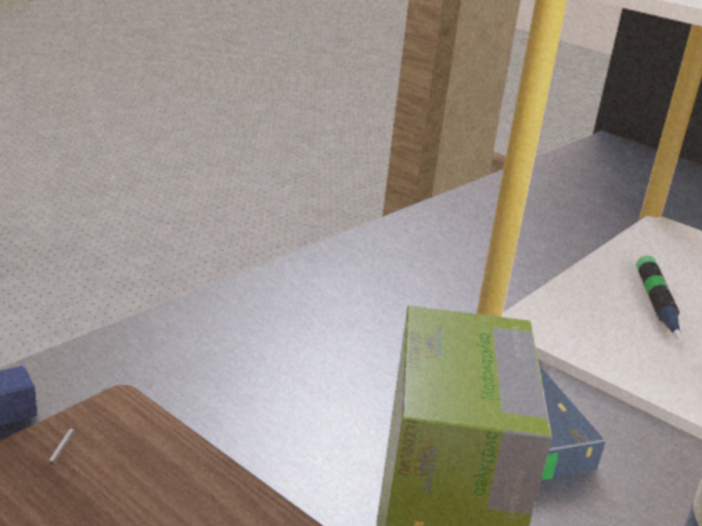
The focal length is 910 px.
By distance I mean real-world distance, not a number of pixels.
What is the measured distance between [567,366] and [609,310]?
9.7cm

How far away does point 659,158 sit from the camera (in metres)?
0.911

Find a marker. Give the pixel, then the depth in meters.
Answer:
[659, 294], 0.759 meters

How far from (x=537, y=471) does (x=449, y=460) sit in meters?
0.038

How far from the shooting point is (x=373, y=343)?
701mm

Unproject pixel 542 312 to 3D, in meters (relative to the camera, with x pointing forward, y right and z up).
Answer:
(0.749, 0.157, -0.040)

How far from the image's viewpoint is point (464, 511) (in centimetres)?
40.2

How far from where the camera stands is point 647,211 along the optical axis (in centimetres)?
93.7

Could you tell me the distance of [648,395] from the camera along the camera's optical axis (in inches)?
25.98

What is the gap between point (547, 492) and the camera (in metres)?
0.573

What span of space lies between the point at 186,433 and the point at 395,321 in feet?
0.700

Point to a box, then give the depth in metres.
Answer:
(460,456), 0.387 metres

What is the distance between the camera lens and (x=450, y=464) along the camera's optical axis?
39.0 cm

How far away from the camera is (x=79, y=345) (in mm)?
663

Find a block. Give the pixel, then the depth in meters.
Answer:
(0,397), 0.566 meters

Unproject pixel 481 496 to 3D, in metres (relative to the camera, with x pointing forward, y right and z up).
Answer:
(0.397, 0.057, -0.102)
